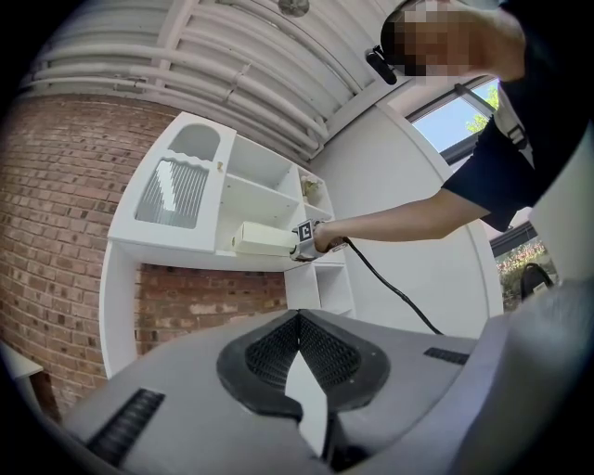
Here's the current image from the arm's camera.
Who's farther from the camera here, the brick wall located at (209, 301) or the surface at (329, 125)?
The surface at (329, 125) is farther.

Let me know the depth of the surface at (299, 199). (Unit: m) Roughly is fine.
0.76 meters or so.

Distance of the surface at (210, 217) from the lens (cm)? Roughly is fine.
39 centimeters from the camera.

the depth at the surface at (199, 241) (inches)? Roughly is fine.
Roughly 14 inches from the viewpoint.

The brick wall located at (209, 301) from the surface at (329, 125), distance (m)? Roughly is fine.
Around 2.01 meters.

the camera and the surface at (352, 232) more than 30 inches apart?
no

